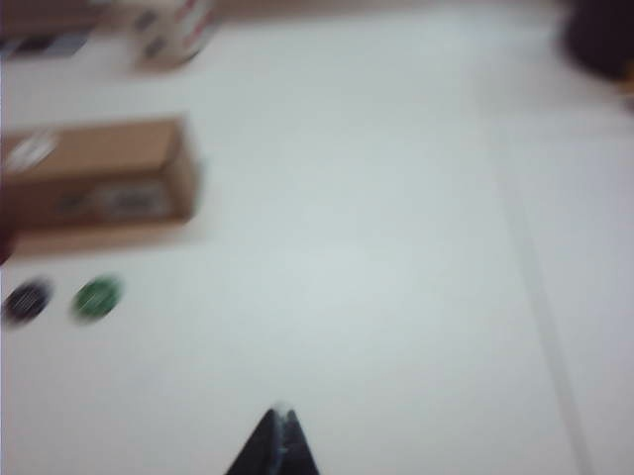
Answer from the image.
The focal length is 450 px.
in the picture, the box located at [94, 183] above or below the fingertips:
above
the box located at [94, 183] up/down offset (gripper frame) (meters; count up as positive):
-0.083
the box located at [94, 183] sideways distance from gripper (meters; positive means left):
0.193
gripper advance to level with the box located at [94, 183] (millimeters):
290
